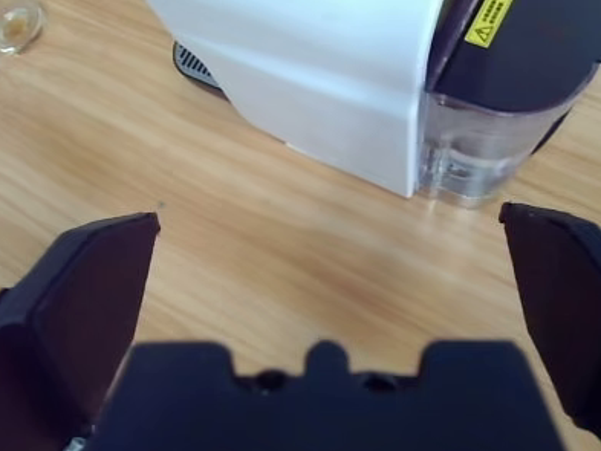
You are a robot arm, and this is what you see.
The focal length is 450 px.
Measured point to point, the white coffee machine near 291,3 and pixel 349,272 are 21.6 cm apart.
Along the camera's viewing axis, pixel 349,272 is 37.7 cm out.
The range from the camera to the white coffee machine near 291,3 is 22.7 cm.
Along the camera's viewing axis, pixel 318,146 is 37.2 cm out.
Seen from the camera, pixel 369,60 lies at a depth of 22.6 cm.
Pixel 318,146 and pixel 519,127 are 17.8 cm apart.
